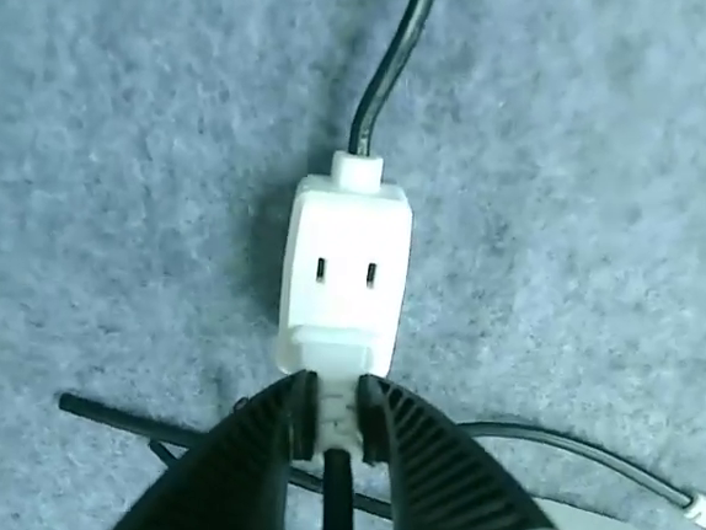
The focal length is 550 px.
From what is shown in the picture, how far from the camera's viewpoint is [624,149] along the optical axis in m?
0.128

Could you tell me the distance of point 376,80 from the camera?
12.1 centimetres

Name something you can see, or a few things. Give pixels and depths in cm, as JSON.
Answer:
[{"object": "plug", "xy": [336, 353], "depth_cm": 12.4}]

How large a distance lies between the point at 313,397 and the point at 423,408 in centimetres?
2.4

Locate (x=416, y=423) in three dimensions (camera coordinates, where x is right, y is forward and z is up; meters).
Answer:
(0.012, 0.105, -0.030)

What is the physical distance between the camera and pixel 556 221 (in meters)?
0.135

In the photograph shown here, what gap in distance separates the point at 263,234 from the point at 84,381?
2.75 inches

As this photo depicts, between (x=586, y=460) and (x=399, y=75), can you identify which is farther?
(x=586, y=460)

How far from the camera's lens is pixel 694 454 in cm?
16.2

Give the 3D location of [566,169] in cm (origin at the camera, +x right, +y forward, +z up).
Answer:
(5.1, 13.1, 2.3)

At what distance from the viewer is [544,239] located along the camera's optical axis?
137 millimetres

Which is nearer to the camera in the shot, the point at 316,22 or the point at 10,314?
the point at 316,22

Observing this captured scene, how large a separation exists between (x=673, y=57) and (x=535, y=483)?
0.125 m

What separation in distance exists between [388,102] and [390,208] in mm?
25

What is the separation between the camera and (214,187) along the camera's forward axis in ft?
0.447

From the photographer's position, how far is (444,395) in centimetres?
15.7

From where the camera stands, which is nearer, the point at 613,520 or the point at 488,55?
the point at 488,55

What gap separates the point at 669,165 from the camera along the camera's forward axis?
129mm
